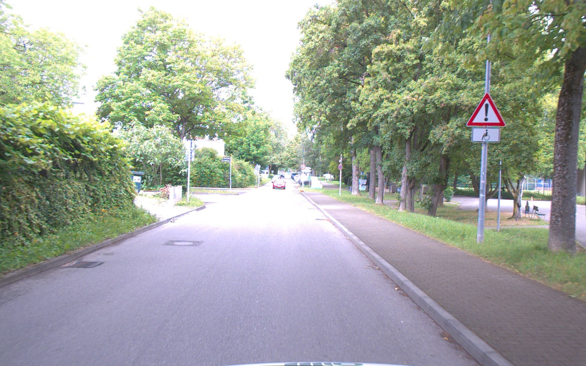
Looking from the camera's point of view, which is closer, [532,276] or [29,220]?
[532,276]

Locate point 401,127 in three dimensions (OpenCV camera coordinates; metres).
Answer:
(3.86, -1.84, 18.29)

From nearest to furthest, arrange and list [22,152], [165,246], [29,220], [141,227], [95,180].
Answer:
[22,152] → [29,220] → [165,246] → [95,180] → [141,227]

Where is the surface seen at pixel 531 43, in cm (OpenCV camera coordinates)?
(376, -210, 792)

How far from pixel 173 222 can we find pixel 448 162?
40.8 feet

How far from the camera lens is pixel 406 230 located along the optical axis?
13.8 m

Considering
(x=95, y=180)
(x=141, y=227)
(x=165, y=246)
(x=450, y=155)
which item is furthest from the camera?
(x=450, y=155)

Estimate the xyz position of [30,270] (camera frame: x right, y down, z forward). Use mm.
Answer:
(-3998, 1283, 7367)

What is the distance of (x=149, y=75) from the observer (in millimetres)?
35685

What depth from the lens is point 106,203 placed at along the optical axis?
41.7ft

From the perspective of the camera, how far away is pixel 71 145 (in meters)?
10.7

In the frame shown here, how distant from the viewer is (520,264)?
27.1 feet

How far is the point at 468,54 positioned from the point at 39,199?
8.31m

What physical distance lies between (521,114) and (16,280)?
20390 millimetres

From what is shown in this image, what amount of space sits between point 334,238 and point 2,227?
7666 mm

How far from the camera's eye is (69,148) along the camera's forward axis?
11.3 meters

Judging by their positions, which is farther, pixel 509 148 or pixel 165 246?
pixel 509 148

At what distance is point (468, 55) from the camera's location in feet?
28.6

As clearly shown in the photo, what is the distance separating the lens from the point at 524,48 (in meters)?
8.37

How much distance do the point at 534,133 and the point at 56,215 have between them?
30.4 meters

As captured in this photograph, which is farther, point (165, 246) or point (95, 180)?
point (95, 180)

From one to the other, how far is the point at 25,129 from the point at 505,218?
28055mm

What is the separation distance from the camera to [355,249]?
11.1m
